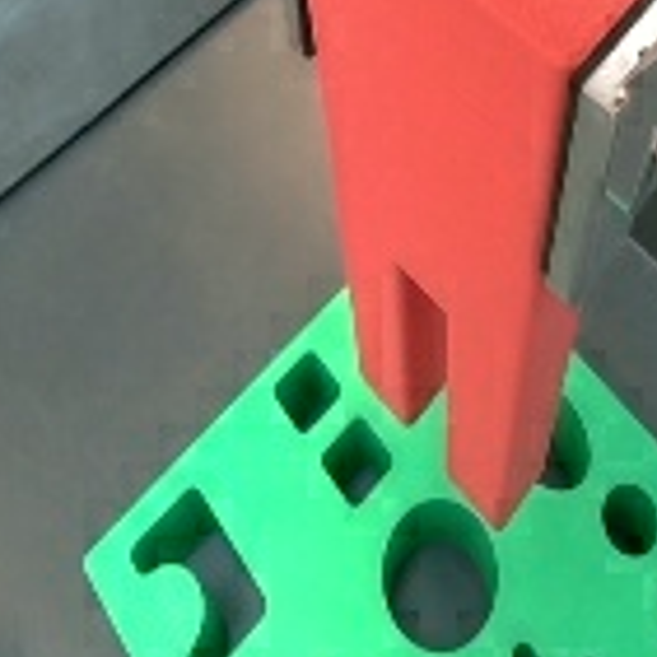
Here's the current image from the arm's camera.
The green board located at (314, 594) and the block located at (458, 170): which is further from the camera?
The green board.
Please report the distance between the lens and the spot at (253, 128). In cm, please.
Roughly 50.7 cm.
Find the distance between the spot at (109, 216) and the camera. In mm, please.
Roughly 491 mm.
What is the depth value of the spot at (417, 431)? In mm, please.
Roughly 358 mm.
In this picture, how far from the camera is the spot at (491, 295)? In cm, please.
Roughly 15.0 cm.
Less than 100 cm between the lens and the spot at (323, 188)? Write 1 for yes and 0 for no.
1
